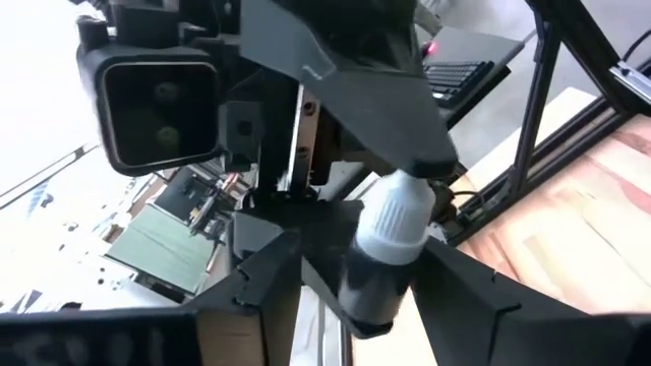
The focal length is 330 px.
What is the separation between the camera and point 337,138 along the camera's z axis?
15.7 centimetres

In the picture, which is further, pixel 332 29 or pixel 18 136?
pixel 18 136

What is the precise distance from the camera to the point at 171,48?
13.0 cm

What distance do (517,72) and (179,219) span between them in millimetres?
3910

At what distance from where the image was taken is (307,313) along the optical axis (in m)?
2.725

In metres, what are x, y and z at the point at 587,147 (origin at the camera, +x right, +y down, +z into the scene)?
(0.463, -0.068, 0.583)

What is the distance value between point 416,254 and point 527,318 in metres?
0.030

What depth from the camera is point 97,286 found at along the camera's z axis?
13.598 ft

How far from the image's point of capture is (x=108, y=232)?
4.311 metres

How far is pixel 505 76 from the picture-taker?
0.907 m

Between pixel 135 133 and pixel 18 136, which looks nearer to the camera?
pixel 135 133

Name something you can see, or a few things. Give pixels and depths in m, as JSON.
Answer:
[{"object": "small bottle", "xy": [386, 244], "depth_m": 0.078}]

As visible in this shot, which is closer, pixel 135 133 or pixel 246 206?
pixel 135 133

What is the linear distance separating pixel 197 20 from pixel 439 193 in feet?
1.920

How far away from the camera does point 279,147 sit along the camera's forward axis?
0.485 feet

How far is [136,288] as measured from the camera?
4347 mm

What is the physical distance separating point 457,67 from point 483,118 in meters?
1.494

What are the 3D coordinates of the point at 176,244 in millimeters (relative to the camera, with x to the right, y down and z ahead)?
(-1892, 729, 4084)
